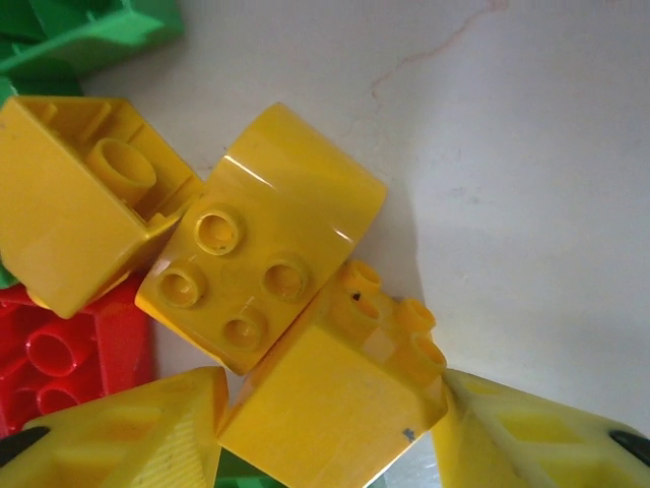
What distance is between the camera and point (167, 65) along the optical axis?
0.295 feet

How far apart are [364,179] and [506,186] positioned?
1.29 inches

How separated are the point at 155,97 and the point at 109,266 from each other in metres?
0.04

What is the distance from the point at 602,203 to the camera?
0.09m

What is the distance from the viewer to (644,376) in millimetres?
101

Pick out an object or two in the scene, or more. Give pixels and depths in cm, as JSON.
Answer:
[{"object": "yellow lego", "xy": [345, 398], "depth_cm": 7.7}, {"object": "curved yellow brick", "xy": [259, 268], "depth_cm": 8.2}]

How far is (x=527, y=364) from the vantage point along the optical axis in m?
0.10

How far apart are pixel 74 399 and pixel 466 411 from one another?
0.09 meters

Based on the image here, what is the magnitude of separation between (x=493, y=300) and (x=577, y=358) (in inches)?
1.10

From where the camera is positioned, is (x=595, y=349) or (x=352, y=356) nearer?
(x=352, y=356)

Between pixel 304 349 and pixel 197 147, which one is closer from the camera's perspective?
pixel 304 349

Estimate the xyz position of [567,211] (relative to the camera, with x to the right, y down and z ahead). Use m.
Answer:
(0.056, -0.007, 0.090)

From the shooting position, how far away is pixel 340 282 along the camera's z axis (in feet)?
0.29

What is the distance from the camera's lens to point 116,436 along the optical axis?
71mm

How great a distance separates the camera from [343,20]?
0.08 m

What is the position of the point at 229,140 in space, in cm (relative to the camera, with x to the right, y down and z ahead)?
(-2.2, -2.4, 9.4)

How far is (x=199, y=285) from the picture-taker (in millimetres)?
82
